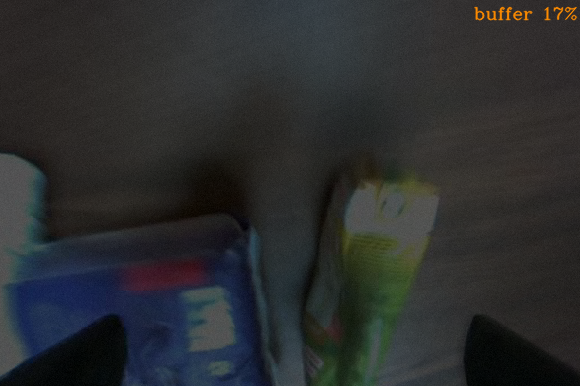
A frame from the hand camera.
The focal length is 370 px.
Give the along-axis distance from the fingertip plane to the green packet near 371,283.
approximately 64 millimeters
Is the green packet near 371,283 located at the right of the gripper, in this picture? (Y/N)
Y
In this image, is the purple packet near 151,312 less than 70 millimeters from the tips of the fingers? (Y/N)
N
